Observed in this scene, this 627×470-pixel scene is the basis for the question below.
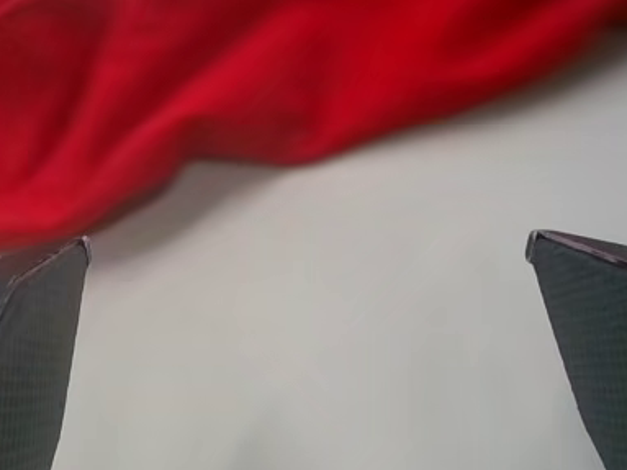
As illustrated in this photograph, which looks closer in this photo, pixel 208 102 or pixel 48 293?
pixel 48 293

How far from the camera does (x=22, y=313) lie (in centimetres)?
6.8

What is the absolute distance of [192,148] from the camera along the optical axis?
17.0 cm

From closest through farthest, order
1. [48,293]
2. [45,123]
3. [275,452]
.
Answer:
[48,293]
[275,452]
[45,123]

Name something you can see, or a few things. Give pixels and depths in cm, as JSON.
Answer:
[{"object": "t-shirt", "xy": [287, 22], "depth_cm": 17.5}]

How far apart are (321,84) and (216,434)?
9.3cm

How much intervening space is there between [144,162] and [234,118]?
0.026 meters

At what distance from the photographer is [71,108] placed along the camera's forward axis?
18.3 cm

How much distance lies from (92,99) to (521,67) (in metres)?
0.112

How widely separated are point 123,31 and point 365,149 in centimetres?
7.4

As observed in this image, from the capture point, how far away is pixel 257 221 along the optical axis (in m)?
0.165

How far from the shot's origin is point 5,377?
0.063m

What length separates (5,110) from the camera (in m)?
0.186

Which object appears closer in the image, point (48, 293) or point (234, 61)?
point (48, 293)

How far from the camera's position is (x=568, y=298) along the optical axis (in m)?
0.094

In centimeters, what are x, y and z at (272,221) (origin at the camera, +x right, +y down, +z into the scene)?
(-1.1, -0.3, 16.4)

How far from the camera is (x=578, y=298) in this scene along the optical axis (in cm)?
9.1

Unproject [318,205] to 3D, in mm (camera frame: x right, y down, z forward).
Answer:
(1, -7, 163)
